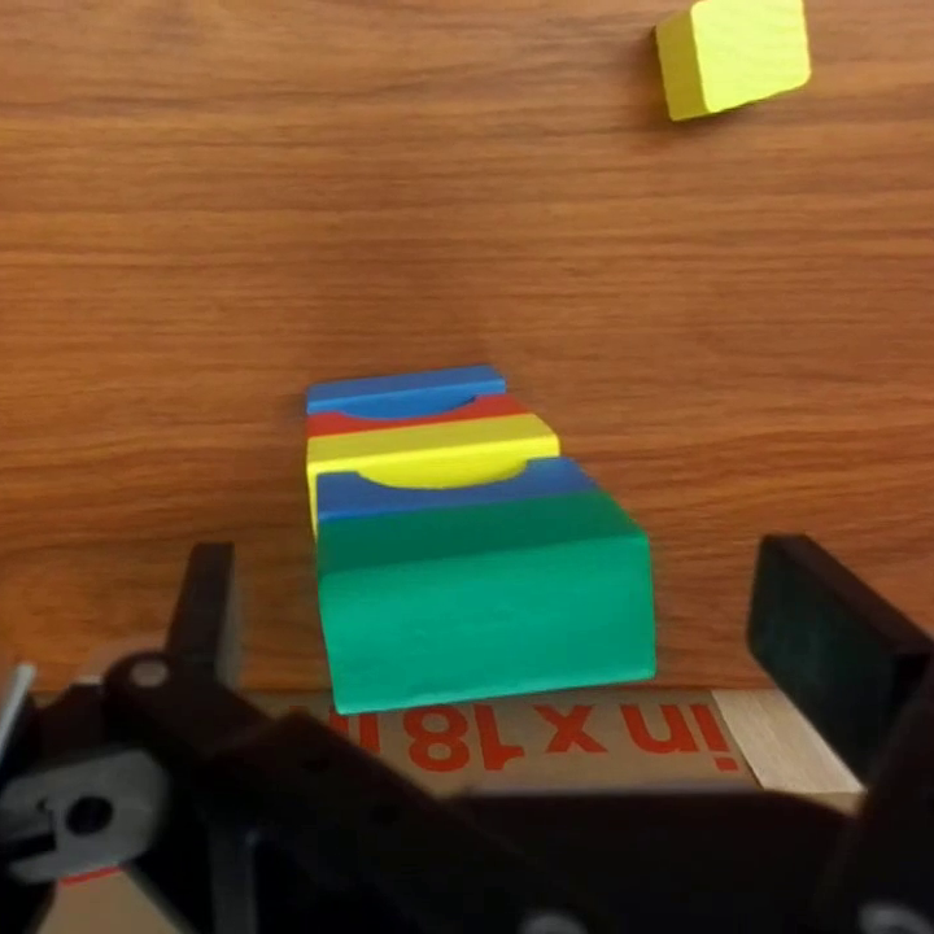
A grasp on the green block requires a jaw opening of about 0.038 m.
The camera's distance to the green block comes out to 0.174 m.
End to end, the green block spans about 0.060 m.
